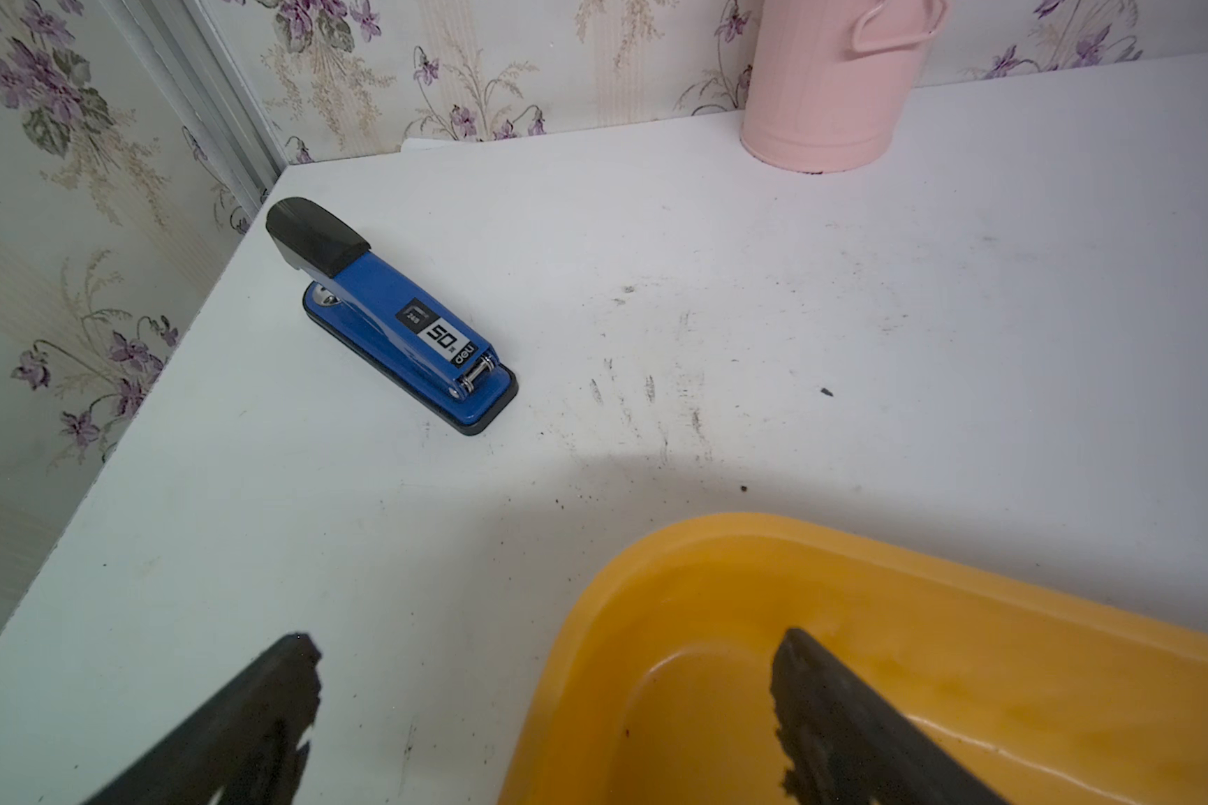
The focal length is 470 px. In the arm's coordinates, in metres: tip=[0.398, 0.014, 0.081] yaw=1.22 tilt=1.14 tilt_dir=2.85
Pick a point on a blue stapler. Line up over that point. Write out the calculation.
Blue stapler: pixel (392, 322)
Spot straight below the gripper: (579, 703)
Error right in the image ≈ -0.072 m
Error up in the image ≈ 0.129 m
Image right, in the arm's axes = (cos(yaw), sin(yaw)) = (cos(1.22), sin(1.22)) = (0.344, 0.939)
Image up, in the arm's axes = (-sin(yaw), cos(yaw)) = (-0.939, 0.344)
Move = error right × image right + error up × image up = -0.072 × (0.344, 0.939) + 0.129 × (-0.939, 0.344) = (-0.146, -0.023) m
New position = tip + move = (0.398, 0.014) + (-0.146, -0.023) = (0.252, -0.009) m
Distance to move = √((-0.146)² + (-0.023)²) = 0.148 m
Lined up before the move (within 0.02 m)? 0.148 ≥ 0.02, so no
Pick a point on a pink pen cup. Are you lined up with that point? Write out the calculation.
Pink pen cup: pixel (826, 84)
Spot straight below the gripper: (579, 703)
Error right in the image ≈ 0.151 m
Error up in the image ≈ 0.257 m
Image right, in the arm's axes = (cos(yaw), sin(yaw)) = (cos(1.22), sin(1.22)) = (0.344, 0.939)
Image up, in the arm's axes = (-sin(yaw), cos(yaw)) = (-0.939, 0.344)
Move = error right × image right + error up × image up = 0.151 × (0.344, 0.939) + 0.257 × (-0.939, 0.344) = (-0.189, 0.230) m
New position = tip + move = (0.398, 0.014) + (-0.189, 0.230) = (0.209, 0.244) m
Distance to move = √((-0.189)² + 0.230²) = 0.298 m
Lined up (within 0.02 m)? 0.298 ≥ 0.02, so no
